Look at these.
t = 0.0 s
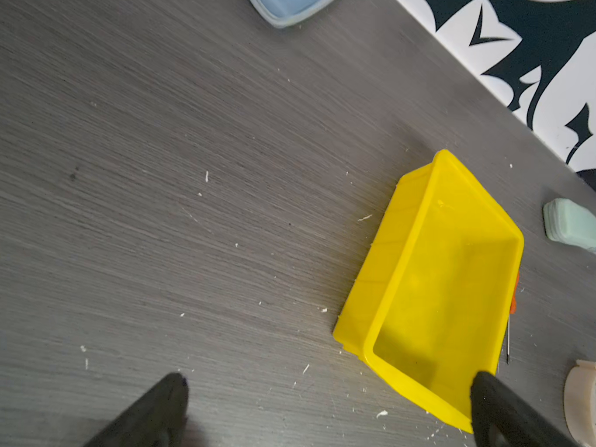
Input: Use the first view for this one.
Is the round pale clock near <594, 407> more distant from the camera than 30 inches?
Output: No
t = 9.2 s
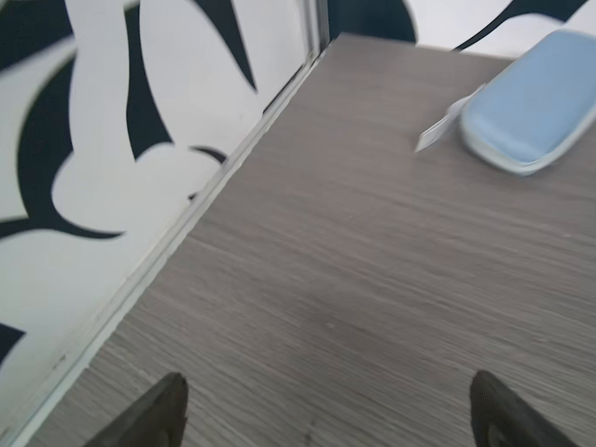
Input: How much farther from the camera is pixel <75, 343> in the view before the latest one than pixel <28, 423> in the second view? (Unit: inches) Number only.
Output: 1.4
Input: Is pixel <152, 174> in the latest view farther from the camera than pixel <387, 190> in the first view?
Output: No
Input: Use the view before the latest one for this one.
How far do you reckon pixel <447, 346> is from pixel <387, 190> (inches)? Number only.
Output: 7.9
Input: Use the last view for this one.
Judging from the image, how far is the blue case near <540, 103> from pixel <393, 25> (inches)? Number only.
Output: 9.7
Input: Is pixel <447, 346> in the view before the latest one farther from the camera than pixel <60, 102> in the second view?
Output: Yes
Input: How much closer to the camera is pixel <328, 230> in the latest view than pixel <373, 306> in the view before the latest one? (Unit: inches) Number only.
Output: 1.4
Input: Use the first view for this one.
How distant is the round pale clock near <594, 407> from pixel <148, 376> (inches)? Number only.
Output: 26.4
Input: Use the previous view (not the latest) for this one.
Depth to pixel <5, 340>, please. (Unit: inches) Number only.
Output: 8.5
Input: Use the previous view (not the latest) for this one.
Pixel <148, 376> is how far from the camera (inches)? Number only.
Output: 9.7
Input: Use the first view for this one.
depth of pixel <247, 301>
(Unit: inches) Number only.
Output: 11.3
